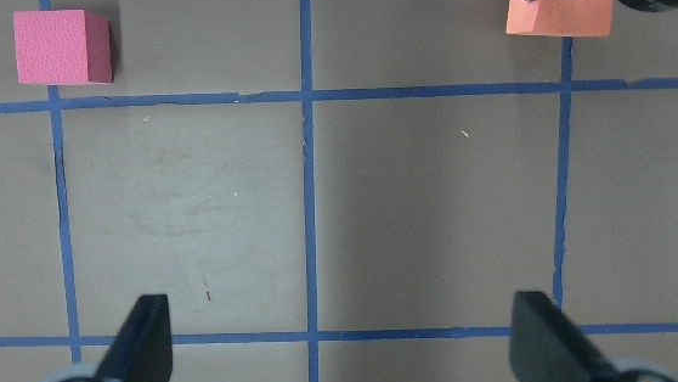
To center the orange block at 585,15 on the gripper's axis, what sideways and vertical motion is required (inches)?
right by 8.2 inches / up by 3.7 inches

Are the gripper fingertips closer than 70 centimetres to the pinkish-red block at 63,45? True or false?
true

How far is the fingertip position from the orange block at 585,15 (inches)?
15.5 inches

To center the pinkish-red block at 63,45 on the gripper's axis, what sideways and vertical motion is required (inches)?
left by 8.4 inches / up by 2.8 inches

